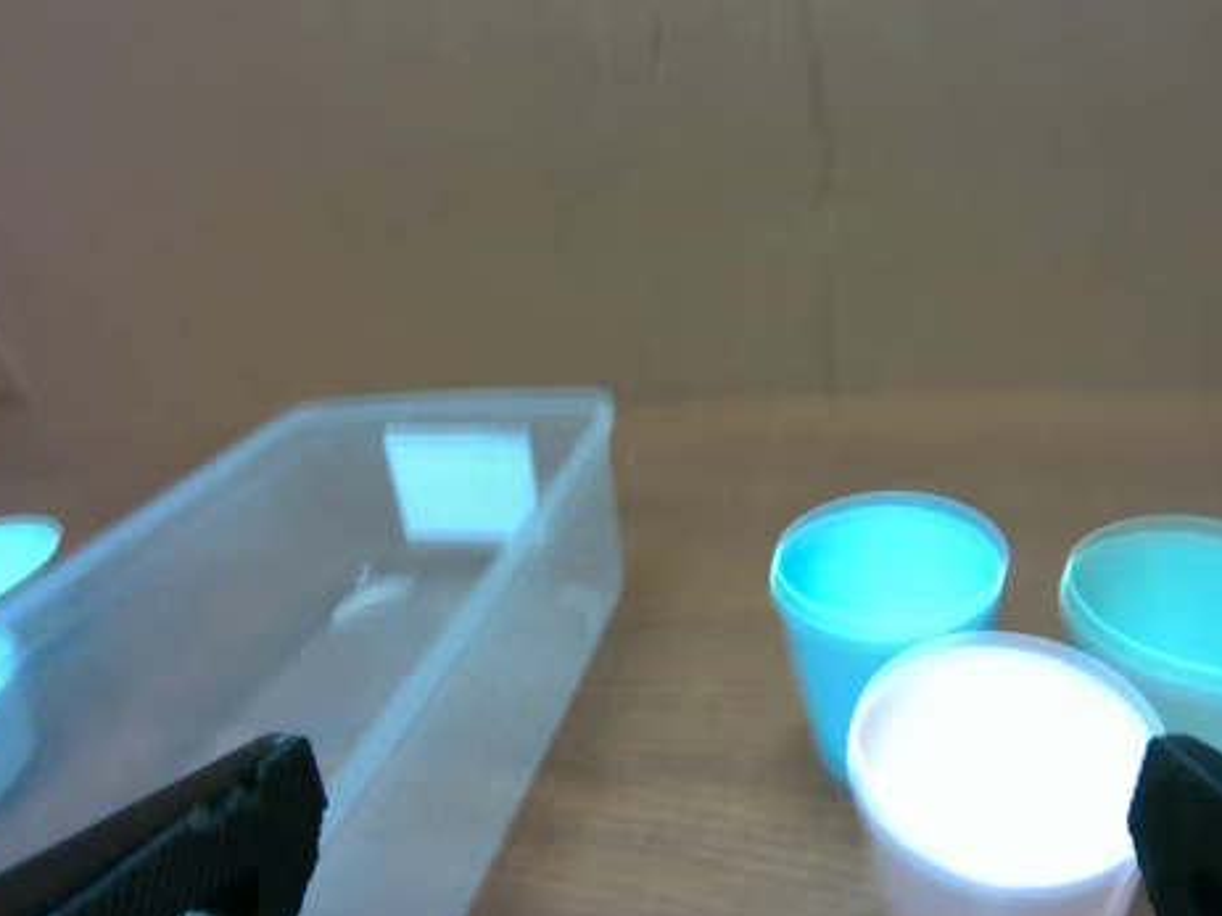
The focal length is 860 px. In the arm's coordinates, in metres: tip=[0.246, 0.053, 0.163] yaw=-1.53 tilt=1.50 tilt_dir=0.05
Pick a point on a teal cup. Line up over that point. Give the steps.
Teal cup: pixel (1207, 605)
Spot straight below the gripper: below the image
Gap right in the image ≈ 0.150 m
Gap up in the image ≈ 0.163 m
Image right, in the arm's axes = (cos(yaw), sin(yaw)) = (cos(-1.53), sin(-1.53)) = (0.041, -0.999)
Image up, in the arm's axes = (-sin(yaw), cos(yaw)) = (0.999, 0.041)
Move = gap right · image right + gap up · image up = 0.150 · (0.041, -0.999) + 0.163 · (0.999, 0.041) = (0.169, -0.143) m
New position = tip + move = (0.246, 0.053) + (0.169, -0.143) = (0.415, -0.090) m
Distance to move = √(0.169² + (-0.143)²) = 0.221 m
Lined up before moving (within 0.02 m)? 0.221 ≥ 0.02, so no
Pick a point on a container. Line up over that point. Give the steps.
Container: pixel (349, 595)
Spot straight below the gripper: below the image
Gap right in the image ≈ -0.225 m
Gap up in the image ≈ 0.309 m
Image right, in the arm's axes = (cos(yaw), sin(yaw)) = (cos(-1.53), sin(-1.53)) = (0.041, -0.999)
Image up, in the arm's axes = (-sin(yaw), cos(yaw)) = (0.999, 0.041)
Move = gap right · image right + gap up · image up = -0.225 · (0.041, -0.999) + 0.309 · (0.999, 0.041) = (0.299, 0.237) m
New position = tip + move = (0.246, 0.053) + (0.299, 0.237) = (0.545, 0.290) m
Distance to move = √(0.299² + 0.237²) = 0.382 m
Lined up before moving (within 0.02 m)? 0.382 ≥ 0.02, so no
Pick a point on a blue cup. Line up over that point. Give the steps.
Blue cup: pixel (890, 563)
Spot straight below the gripper: below the image
Gap right in the image ≈ 0.051 m
Gap up in the image ≈ 0.202 m
Image right, in the arm's axes = (cos(yaw), sin(yaw)) = (cos(-1.53), sin(-1.53)) = (0.041, -0.999)
Image up, in the arm's axes = (-sin(yaw), cos(yaw)) = (0.999, 0.041)
Move = gap right · image right + gap up · image up = 0.051 · (0.041, -0.999) + 0.202 · (0.999, 0.041) = (0.204, -0.043) m
New position = tip + move = (0.246, 0.053) + (0.204, -0.043) = (0.450, 0.010) m
Distance to move = √(0.204² + (-0.043)²) = 0.208 m
Lined up before moving (within 0.02 m)? 0.208 ≥ 0.02, so no
